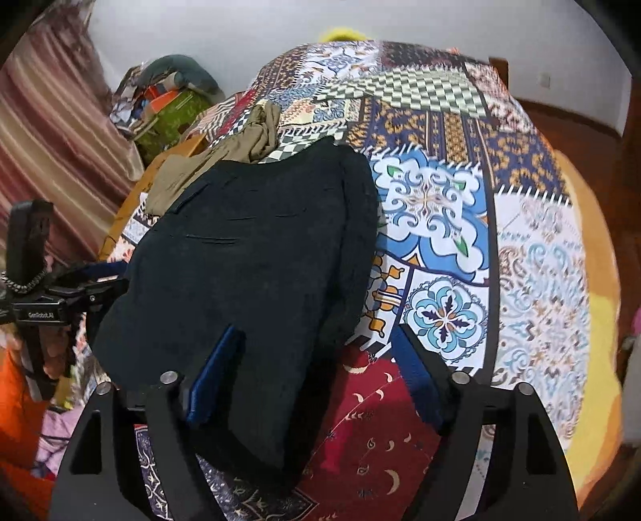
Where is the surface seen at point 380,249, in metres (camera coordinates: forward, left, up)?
(0.180, -0.050, 0.012)

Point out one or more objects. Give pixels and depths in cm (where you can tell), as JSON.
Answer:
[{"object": "bedspread", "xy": [461, 225], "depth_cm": 17.8}, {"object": "striped curtain", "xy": [52, 132]}, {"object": "black pants", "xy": [248, 261], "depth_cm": 16.1}]

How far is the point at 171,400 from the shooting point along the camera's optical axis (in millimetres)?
60

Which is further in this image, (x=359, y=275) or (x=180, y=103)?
(x=180, y=103)

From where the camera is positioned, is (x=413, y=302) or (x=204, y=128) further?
(x=204, y=128)

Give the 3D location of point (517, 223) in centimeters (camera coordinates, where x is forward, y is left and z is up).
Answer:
(16.0, -17.9, 3.7)

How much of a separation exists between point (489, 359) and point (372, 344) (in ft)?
0.258

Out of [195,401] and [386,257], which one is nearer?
[195,401]

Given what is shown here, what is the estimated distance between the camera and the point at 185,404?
0.202 feet

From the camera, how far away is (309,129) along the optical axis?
32.7 centimetres

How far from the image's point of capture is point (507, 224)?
0.165m

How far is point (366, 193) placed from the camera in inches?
6.78

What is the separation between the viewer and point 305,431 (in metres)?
0.106

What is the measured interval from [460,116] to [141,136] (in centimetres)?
181.6

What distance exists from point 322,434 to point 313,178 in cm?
17.5

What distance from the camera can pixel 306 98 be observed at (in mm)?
334

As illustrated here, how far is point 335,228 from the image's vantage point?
0.157 metres

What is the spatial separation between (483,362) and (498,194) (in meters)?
0.157
